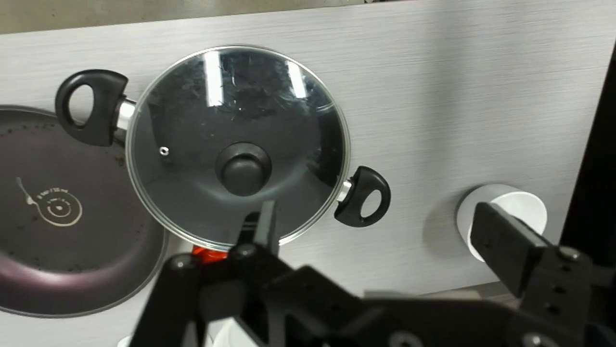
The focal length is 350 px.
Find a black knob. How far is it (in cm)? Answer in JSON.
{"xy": [242, 160], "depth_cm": 35.7}
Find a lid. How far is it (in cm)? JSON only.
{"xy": [238, 139], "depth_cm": 37.7}
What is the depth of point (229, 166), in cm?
35.8
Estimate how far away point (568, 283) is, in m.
0.094
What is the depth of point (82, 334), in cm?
61.7
